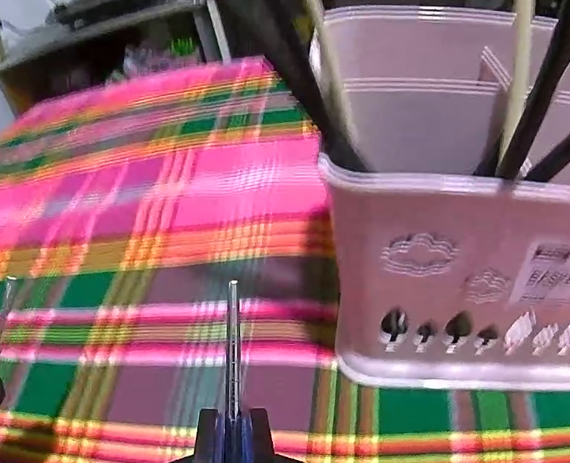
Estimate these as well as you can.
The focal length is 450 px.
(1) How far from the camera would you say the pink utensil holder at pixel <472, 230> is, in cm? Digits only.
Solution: 14.0
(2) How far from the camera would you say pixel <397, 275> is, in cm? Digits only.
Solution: 16.1
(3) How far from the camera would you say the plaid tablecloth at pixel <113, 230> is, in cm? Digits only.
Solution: 32.0
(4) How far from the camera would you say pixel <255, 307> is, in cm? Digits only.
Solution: 24.5
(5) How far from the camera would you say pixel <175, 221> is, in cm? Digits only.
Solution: 31.5
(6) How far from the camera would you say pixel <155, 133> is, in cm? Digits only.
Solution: 43.1
